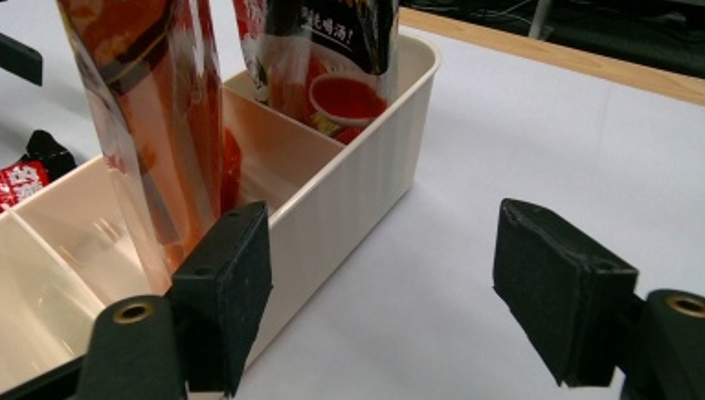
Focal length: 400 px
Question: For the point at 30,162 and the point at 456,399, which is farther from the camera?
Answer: The point at 30,162.

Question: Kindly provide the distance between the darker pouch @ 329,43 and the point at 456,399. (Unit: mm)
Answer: About 175 millimetres.

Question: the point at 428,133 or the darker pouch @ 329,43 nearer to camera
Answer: The darker pouch @ 329,43.

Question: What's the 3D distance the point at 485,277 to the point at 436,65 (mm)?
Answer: About 117 millimetres.

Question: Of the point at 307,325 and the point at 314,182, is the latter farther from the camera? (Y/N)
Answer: N.

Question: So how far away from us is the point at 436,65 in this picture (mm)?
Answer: About 195 millimetres.

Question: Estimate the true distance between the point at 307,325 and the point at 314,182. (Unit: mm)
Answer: About 93 millimetres.

